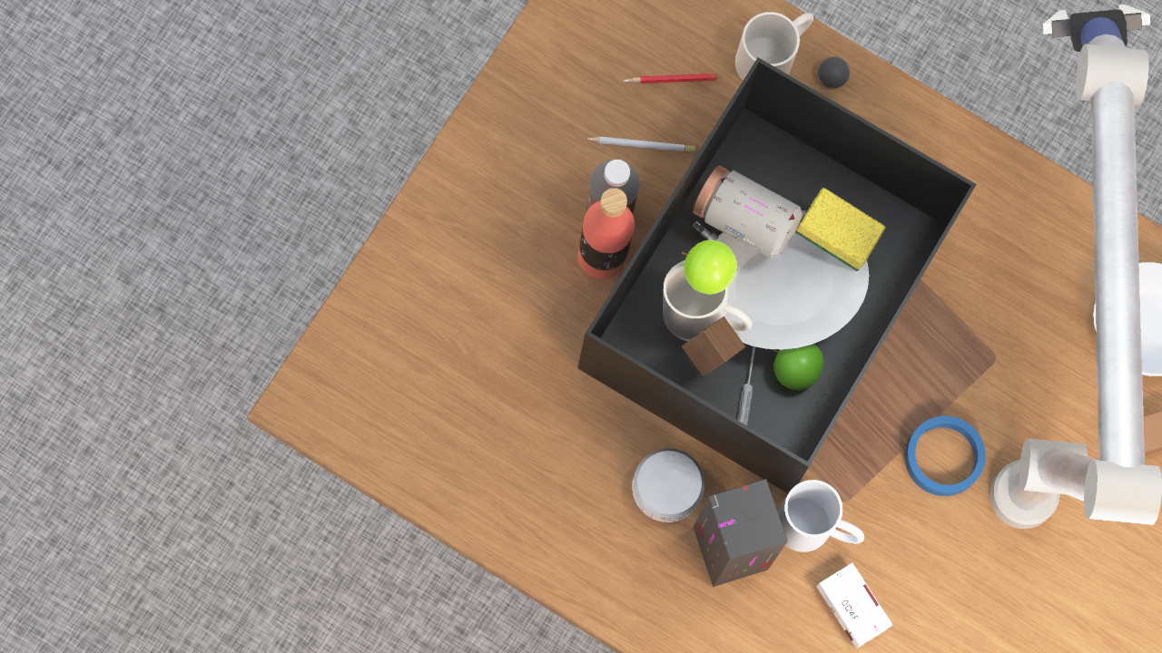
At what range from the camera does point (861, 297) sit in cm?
342.3

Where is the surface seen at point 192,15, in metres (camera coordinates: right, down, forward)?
(-0.610, -0.487, 4.464)

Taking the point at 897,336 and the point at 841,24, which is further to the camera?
the point at 841,24

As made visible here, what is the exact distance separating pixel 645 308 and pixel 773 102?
29.7 centimetres

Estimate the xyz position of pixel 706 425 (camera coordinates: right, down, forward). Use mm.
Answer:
(148, 117, 3357)

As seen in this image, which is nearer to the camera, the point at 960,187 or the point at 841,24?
the point at 960,187

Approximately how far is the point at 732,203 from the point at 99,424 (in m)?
1.31

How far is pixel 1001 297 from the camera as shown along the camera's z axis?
350.7cm

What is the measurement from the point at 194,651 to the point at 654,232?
1.24m

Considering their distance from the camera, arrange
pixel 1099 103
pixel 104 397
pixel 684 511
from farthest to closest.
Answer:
pixel 104 397, pixel 684 511, pixel 1099 103

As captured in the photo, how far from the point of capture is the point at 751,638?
3385 millimetres

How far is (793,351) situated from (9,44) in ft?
5.27

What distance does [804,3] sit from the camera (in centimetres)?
452.2

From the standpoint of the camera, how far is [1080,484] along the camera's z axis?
299.7 centimetres

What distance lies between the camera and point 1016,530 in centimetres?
343.4

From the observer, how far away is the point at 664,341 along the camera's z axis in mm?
3467

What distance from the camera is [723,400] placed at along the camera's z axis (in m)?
3.45
